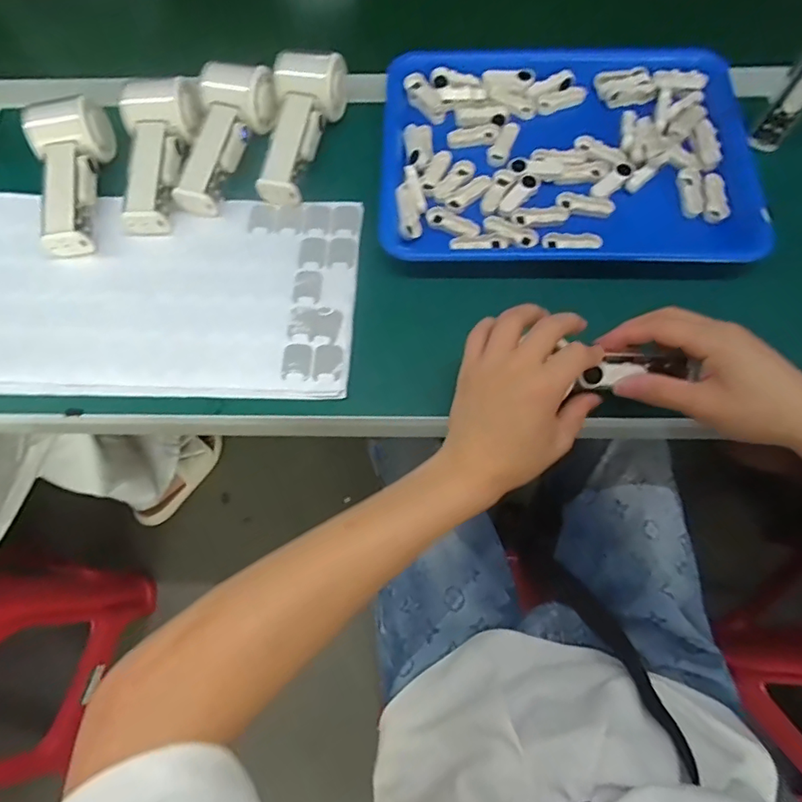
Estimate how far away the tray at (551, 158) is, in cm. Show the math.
Opposite edges: (382, 156), (754, 158)
Physical size: about 35.6 cm
Size in pixels = sqrt((754 - 382)^2 + (158 - 156)^2) = 372 px
Focal length: about 520 px
Distance = focal length * physical size / size in pixels = 520 * 35.6 / 372 = 49.8 cm
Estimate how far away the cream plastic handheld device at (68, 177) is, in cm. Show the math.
Opposite edges: (62, 99), (89, 254)
Physical size: about 14.6 cm
Size in pixels = sqrt((89 - 62)^2 + (254 - 99)^2) = 157 px
Distance = focal length * physical size / size in pixels = 520 * 14.6 / 157 = 48.4 cm
